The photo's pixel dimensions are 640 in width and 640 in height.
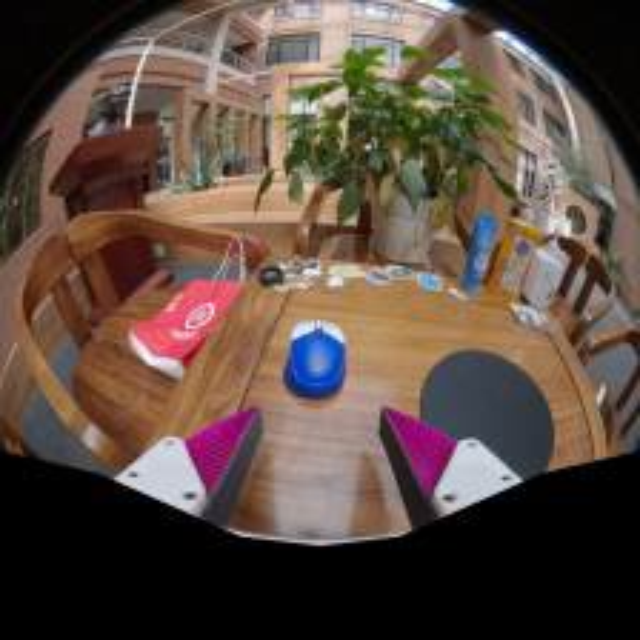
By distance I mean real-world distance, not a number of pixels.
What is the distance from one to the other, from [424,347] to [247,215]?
1.580m

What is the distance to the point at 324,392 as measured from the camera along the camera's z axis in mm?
239

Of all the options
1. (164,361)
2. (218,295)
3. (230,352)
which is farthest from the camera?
(218,295)

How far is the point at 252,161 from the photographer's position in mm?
5807

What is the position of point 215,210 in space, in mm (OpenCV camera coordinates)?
(-895, -933, 1859)

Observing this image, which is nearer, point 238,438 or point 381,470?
point 238,438

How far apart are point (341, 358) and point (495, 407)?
198 mm

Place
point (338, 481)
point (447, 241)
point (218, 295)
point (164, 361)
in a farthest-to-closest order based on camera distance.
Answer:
point (447, 241), point (218, 295), point (164, 361), point (338, 481)

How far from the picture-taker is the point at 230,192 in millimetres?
1758

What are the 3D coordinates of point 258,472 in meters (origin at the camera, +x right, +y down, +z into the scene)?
(-0.052, 0.130, 0.178)

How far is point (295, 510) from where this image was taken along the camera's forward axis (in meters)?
0.153

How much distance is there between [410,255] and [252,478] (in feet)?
2.832

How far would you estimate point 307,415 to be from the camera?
229mm

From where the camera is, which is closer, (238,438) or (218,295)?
(238,438)

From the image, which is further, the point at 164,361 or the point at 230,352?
the point at 164,361

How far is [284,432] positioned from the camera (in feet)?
0.697

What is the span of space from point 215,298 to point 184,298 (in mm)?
117

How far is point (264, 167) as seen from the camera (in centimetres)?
568.6

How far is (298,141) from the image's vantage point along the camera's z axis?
75.6cm

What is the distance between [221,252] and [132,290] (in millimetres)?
1069

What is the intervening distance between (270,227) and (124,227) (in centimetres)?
95.6

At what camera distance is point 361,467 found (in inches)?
7.36

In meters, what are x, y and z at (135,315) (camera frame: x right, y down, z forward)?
(-0.568, -0.011, 0.613)
